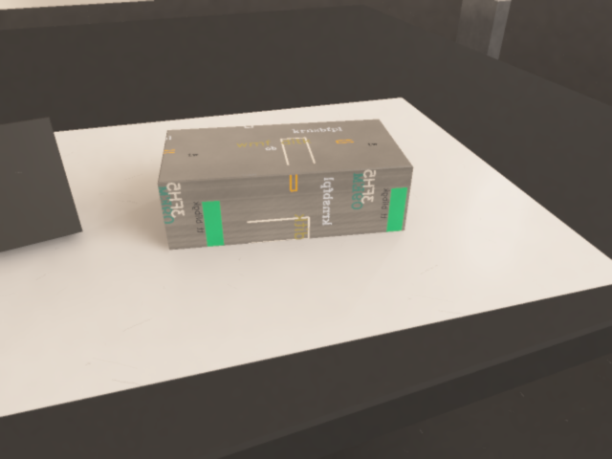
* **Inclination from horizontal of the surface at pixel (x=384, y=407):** 90°
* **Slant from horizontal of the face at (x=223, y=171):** 0°
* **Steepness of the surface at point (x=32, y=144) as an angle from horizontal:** 66°
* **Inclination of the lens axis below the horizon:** 34°
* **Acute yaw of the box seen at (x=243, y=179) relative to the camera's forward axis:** 81°
